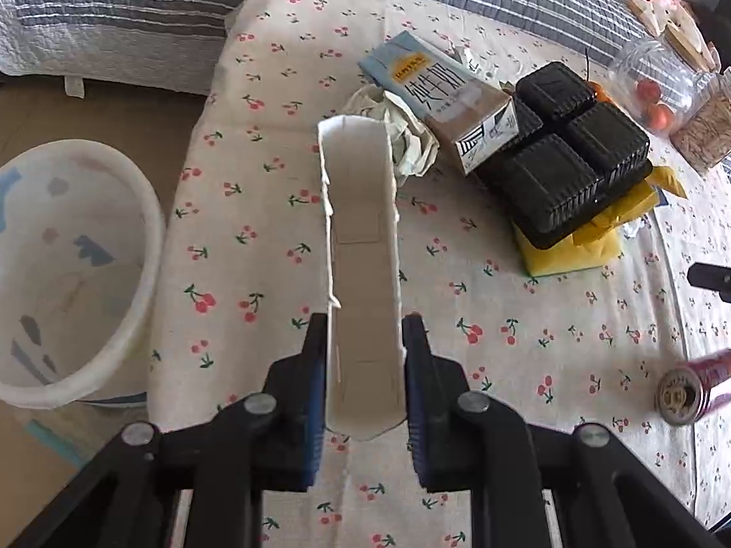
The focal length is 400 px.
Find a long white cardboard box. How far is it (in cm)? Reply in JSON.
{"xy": [362, 260], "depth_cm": 11.9}
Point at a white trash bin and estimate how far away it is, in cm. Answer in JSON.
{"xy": [49, 273], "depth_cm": 29.3}
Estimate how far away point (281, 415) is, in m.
0.075
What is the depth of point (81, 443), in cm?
27.3
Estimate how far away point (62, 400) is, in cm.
15.7
